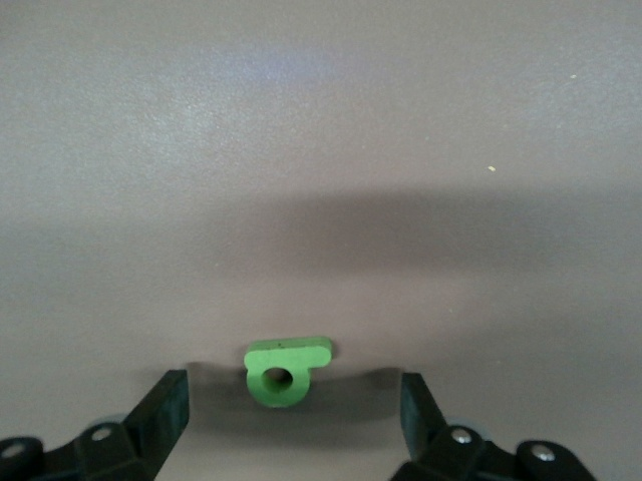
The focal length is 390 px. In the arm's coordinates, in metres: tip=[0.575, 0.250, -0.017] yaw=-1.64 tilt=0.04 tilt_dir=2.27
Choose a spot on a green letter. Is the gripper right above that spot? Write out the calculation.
Green letter: at (283, 368)
Where the gripper would land: (297, 383)
Gap right in the picture: about -0.005 m
Gap up in the picture: about 0.012 m
Picture right, in the arm's axes = (cos(yaw), sin(yaw)) = (cos(-1.64), sin(-1.64)) = (-0.069, -0.998)
Picture up, in the arm's axes = (-sin(yaw), cos(yaw)) = (0.998, -0.069)
Move = gap right * picture right + gap up * picture up = -0.005 * (-0.069, -0.998) + 0.012 * (0.998, -0.069) = (0.012, 0.004) m
New position = tip + move = (0.575, 0.250) + (0.012, 0.004) = (0.587, 0.254) m
Length of the move = sqrt(0.012^2 + 0.004^2) = 0.013 m
Lined up (within 0.02 m)? 0.013 < 0.02, so yes
